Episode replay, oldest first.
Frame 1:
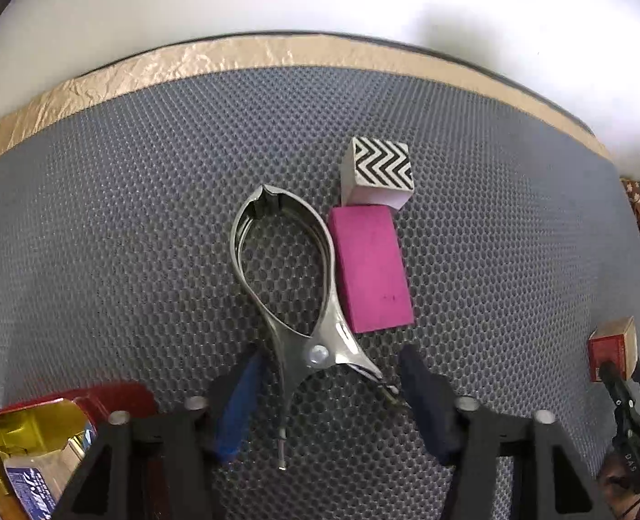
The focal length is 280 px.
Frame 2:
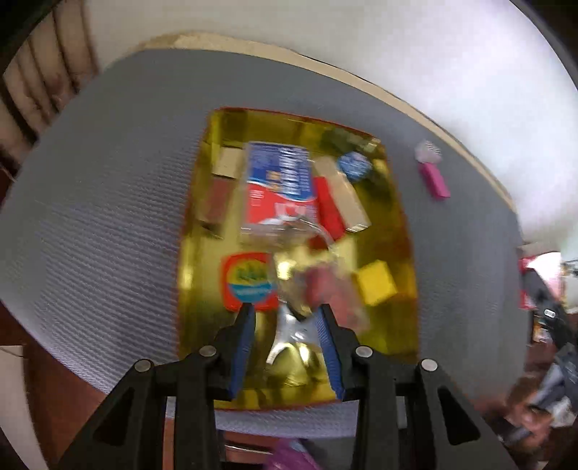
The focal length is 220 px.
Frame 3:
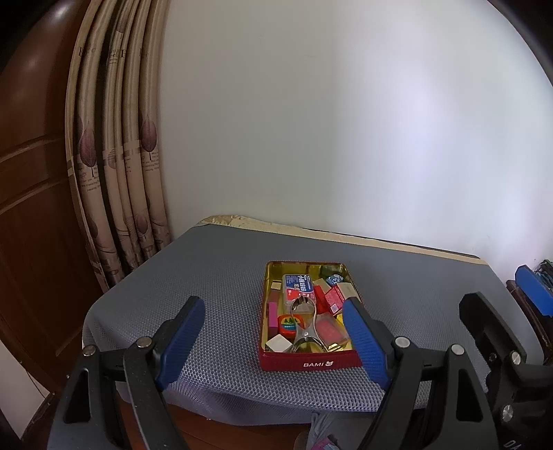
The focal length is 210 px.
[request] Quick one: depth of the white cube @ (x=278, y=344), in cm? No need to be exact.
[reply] 28 centimetres
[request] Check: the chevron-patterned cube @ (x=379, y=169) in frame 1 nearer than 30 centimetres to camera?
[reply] Yes
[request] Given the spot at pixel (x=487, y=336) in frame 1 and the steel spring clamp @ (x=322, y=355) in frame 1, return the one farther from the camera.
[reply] The spot at pixel (x=487, y=336) in frame 1
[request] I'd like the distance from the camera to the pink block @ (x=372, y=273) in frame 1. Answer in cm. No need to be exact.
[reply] 13 centimetres
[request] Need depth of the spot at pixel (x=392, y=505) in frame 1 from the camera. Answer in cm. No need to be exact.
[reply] 11 centimetres
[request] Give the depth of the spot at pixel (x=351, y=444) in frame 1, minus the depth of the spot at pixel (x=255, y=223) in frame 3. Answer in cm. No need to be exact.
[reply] -64 centimetres
